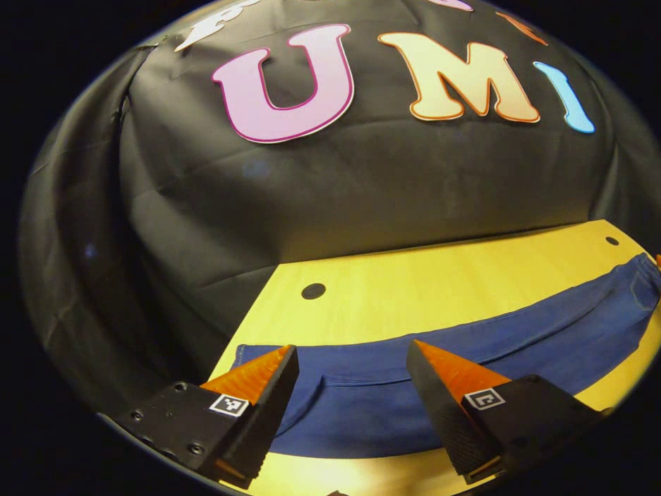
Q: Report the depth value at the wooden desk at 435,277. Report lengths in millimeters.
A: Around 400 millimeters.
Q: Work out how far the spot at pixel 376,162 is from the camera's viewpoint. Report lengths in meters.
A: Its depth is about 0.402 meters.
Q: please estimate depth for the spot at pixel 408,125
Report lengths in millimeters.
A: I'd estimate 345 millimeters.
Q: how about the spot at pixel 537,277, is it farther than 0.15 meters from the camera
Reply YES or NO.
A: YES
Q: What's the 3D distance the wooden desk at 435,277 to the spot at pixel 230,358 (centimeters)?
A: approx 41.6 centimeters
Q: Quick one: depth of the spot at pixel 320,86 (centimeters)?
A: Its depth is about 31.8 centimeters.
